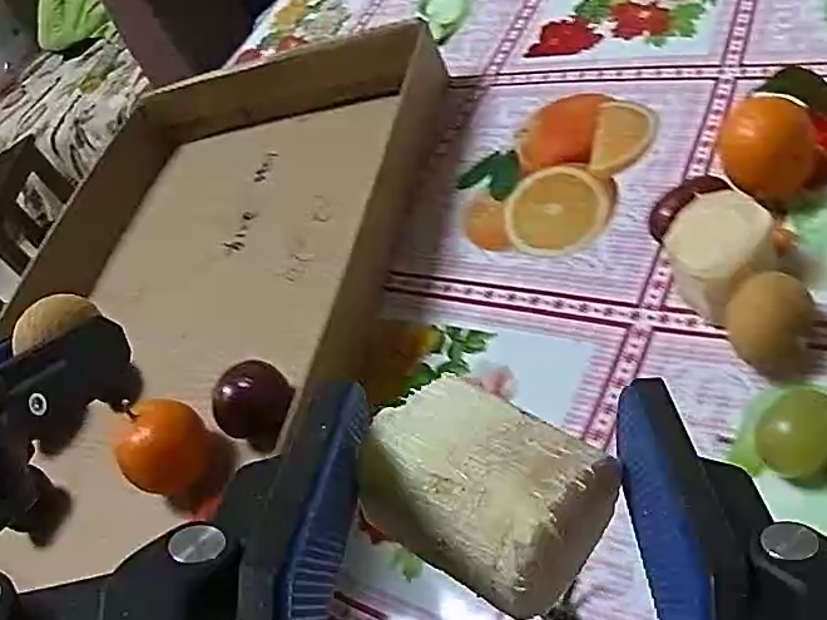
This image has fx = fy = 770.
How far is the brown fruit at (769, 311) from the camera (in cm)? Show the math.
Actual size: about 2.8 cm
Edge pixels: (755, 370), (779, 271)
Apparent size = sqrt((779 - 755)^2 + (370 - 271)^2) = 102 px
Depth = focal length * actual size / apparent size = 770 * 2.8 / 102 = 21.1 cm
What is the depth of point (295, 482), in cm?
8.5
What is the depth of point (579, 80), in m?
0.346
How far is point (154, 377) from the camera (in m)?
0.307
